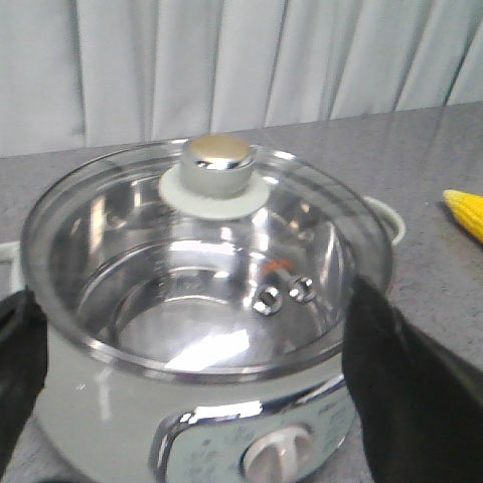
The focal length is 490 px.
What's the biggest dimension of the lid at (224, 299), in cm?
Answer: Around 22.0 cm long.
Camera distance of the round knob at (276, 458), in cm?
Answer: Roughly 25.0 cm from the viewpoint.
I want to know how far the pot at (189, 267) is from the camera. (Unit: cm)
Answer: Approximately 41.3 cm.
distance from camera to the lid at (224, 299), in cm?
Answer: Approximately 39.5 cm.
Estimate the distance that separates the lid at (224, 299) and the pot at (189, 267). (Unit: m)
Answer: Roughly 0.042 m.
